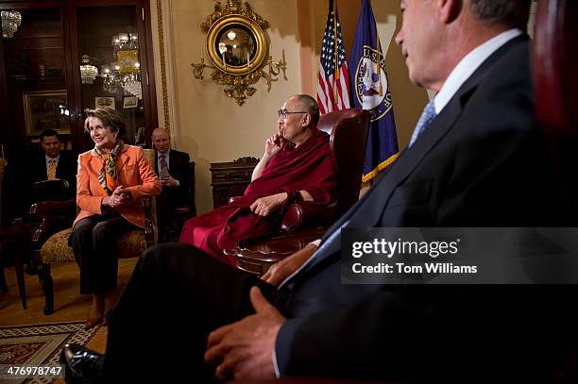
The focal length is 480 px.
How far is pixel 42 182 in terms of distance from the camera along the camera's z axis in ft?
14.1

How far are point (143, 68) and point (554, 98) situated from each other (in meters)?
5.68

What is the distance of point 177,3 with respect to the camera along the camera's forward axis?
18.1ft

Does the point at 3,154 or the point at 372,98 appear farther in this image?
the point at 3,154

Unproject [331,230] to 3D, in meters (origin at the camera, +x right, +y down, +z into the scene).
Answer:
(0.09, 0.09, 1.07)

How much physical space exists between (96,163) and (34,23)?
348 cm

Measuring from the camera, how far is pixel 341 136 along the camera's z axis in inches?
103

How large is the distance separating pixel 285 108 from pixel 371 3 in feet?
6.46

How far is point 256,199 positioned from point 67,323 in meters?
1.42

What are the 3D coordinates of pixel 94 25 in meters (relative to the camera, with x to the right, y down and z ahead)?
(-2.32, -1.99, 5.67)

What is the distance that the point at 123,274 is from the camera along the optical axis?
13.3 ft

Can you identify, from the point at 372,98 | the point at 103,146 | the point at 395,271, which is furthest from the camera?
the point at 372,98

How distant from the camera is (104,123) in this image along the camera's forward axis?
10.4 feet

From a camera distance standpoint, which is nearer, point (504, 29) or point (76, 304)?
point (504, 29)

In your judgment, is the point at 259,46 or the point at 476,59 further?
the point at 259,46

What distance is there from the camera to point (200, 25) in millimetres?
5551

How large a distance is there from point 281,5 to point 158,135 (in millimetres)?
2125

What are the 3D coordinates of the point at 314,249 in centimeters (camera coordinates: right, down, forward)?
(7, 15, 125)

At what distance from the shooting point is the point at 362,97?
158 inches

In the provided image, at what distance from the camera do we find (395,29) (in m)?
4.14

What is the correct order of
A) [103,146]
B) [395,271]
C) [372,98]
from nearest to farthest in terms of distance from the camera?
[395,271], [103,146], [372,98]

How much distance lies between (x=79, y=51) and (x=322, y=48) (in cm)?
298

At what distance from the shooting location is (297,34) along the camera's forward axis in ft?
18.5
